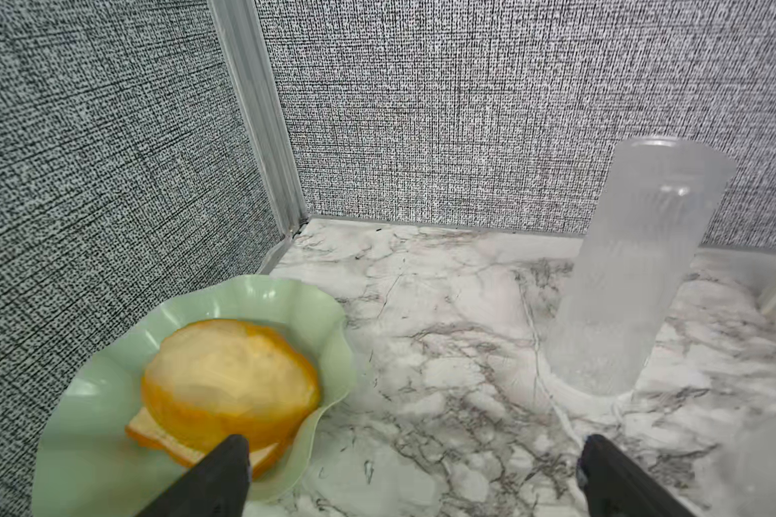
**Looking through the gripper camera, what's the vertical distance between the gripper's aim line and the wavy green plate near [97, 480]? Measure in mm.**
142 down

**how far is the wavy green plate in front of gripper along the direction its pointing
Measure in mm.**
79

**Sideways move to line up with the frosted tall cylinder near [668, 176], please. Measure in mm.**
159 right

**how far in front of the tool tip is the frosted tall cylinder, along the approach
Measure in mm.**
144

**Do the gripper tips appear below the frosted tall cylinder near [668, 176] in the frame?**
yes

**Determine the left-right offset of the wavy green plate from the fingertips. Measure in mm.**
212 left

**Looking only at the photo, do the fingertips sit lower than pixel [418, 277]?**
yes

